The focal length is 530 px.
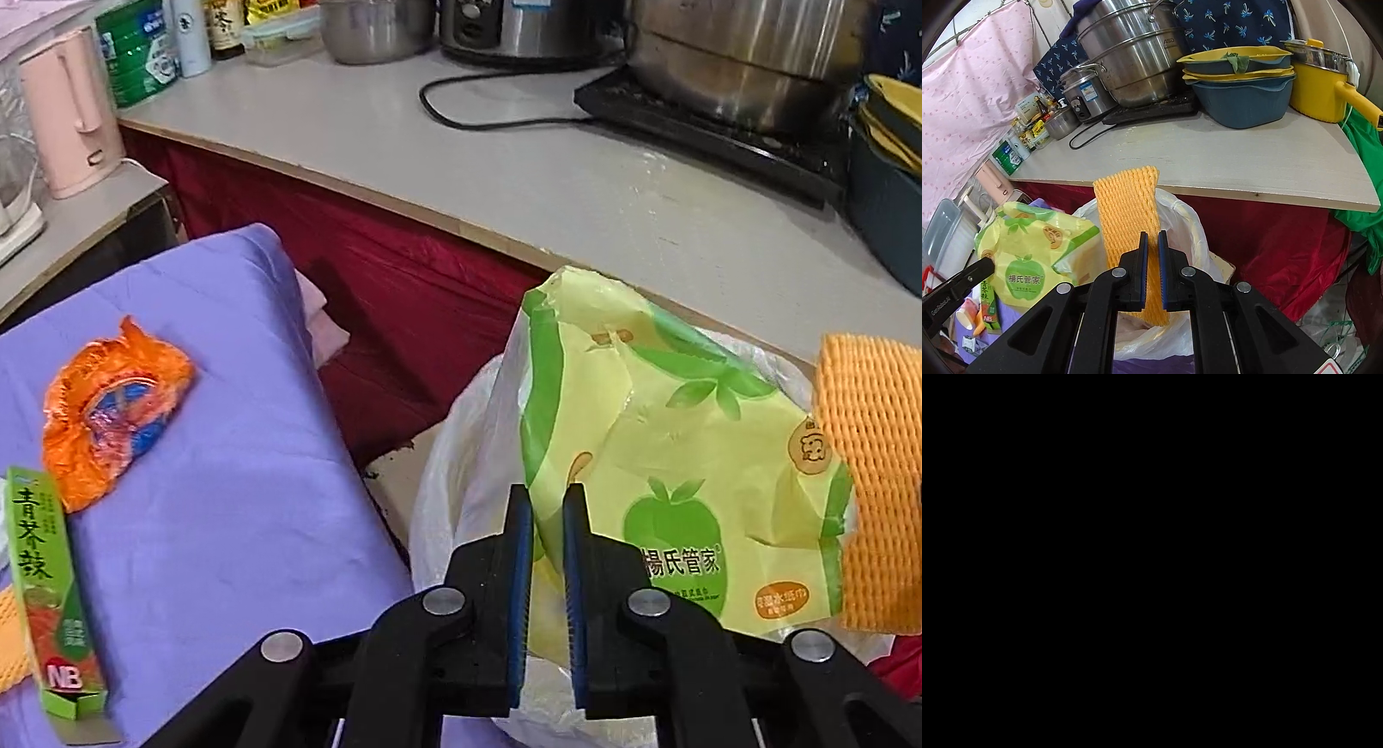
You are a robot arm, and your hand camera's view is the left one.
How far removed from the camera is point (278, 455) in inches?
11.70

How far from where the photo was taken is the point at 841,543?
139mm

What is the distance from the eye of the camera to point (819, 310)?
1.013 feet

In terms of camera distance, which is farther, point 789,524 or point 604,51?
point 604,51

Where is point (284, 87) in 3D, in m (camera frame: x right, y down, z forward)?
(-0.262, -0.393, 0.634)

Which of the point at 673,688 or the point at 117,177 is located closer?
the point at 673,688

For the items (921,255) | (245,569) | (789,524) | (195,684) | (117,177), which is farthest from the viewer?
(117,177)

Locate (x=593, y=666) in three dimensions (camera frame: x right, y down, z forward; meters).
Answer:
(0.017, 0.042, 0.065)

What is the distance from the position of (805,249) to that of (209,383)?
46.7 centimetres

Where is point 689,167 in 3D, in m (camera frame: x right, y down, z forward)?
(0.211, -0.199, 0.441)

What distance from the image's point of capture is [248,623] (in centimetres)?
23.1

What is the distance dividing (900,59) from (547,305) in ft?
2.645

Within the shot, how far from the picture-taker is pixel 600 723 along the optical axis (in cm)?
17.0

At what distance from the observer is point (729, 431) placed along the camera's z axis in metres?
0.147

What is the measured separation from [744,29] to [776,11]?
0.035 metres

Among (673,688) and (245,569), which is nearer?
(673,688)

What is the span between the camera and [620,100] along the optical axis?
448 millimetres

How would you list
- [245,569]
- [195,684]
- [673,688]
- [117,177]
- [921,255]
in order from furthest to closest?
1. [117,177]
2. [921,255]
3. [245,569]
4. [195,684]
5. [673,688]

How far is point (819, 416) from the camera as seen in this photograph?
0.183 meters

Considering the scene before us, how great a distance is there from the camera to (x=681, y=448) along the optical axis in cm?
14.5

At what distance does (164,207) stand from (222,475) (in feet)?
1.672

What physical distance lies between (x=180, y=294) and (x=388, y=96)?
1.146 ft

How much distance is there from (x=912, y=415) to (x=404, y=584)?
0.844 feet
